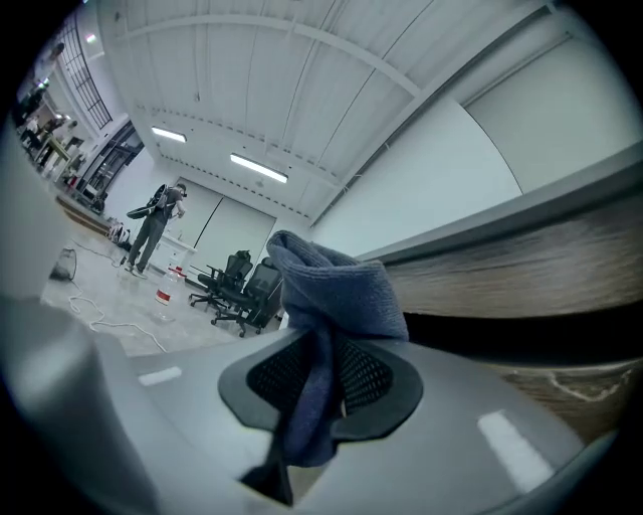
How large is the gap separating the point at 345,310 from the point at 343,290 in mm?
14

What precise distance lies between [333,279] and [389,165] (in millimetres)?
1753

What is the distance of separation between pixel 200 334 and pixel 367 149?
273.4 cm

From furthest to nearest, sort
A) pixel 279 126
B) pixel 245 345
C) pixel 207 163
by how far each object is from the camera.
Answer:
1. pixel 207 163
2. pixel 279 126
3. pixel 245 345

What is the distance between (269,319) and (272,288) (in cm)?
51.0

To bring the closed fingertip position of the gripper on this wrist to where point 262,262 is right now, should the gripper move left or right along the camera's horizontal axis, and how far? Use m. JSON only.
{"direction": "left", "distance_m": 0.968}

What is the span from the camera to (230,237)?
10.521ft

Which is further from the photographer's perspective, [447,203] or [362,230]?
[362,230]

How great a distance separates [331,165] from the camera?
2243 mm

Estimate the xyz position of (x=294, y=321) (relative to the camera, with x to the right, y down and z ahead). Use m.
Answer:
(-0.024, 0.050, 0.107)

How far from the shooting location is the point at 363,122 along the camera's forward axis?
1.46 meters

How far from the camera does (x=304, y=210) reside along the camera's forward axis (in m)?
3.65

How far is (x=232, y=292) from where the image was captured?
164.5 centimetres

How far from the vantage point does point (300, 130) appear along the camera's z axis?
177.3cm

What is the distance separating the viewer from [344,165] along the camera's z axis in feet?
7.14

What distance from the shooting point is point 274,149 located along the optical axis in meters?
2.09

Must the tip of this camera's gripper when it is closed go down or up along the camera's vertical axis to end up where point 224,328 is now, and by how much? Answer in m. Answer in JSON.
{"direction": "down", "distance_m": 0.782}

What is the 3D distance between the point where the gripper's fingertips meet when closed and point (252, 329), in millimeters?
2197

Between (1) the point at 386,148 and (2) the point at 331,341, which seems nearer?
(2) the point at 331,341

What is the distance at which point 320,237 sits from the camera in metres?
2.77

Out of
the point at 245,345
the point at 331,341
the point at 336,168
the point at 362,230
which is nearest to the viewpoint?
the point at 245,345

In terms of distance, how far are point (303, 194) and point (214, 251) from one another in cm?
244.7

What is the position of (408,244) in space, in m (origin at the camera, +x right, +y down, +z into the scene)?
(0.076, -0.010, 0.130)

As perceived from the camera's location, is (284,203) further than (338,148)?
Yes

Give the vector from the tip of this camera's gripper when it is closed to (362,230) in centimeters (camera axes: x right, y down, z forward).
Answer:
(35.7, -30.0, 134.0)

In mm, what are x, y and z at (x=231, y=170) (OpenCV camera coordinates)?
(-2153, -1935, 2803)

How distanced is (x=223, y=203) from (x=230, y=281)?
2.47 m
